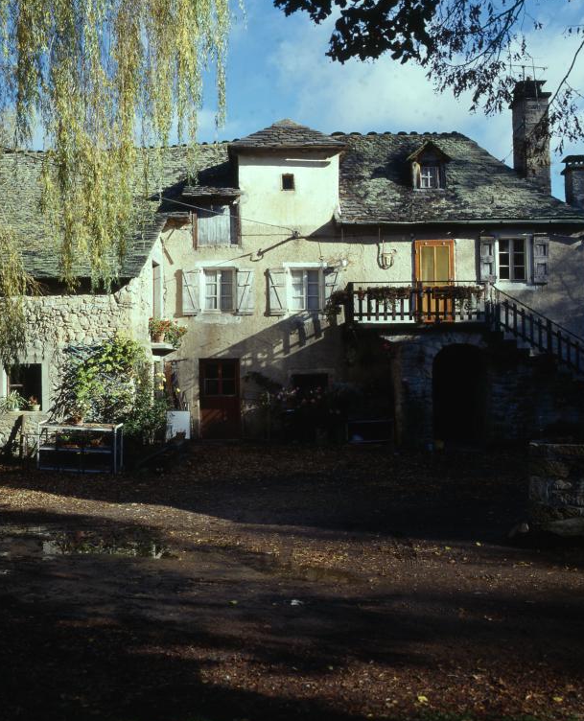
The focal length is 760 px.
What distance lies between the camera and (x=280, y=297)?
19.3 m

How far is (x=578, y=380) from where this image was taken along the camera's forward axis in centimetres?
1714

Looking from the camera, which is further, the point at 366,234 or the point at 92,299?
the point at 366,234

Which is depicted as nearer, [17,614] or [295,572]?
[17,614]

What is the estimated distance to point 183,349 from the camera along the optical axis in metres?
19.2

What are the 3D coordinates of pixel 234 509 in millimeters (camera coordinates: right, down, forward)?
(-748, 1932, 9901)

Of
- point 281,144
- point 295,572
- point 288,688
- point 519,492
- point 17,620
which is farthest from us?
point 281,144

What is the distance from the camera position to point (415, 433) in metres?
17.0

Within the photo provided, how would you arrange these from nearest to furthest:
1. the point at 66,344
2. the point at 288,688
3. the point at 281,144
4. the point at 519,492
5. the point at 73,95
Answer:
the point at 288,688
the point at 73,95
the point at 519,492
the point at 66,344
the point at 281,144

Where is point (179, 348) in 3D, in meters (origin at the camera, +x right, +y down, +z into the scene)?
(-2.84, -0.30, 19.19)

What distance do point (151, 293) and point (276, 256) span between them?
3.58m

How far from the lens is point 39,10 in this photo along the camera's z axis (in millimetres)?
7902

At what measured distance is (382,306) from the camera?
1891 centimetres

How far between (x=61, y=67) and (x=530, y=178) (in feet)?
49.8

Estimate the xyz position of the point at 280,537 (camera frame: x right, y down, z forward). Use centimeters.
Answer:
(-12, 187, 809)

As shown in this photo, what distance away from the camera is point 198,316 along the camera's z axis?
757 inches

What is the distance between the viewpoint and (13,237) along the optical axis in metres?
9.69

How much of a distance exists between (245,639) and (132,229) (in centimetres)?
691

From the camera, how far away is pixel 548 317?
64.0ft

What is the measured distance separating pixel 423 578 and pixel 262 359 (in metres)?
13.2

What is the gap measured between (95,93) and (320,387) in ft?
37.8

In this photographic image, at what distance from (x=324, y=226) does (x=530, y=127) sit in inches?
221

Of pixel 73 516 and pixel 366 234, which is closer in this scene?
pixel 73 516
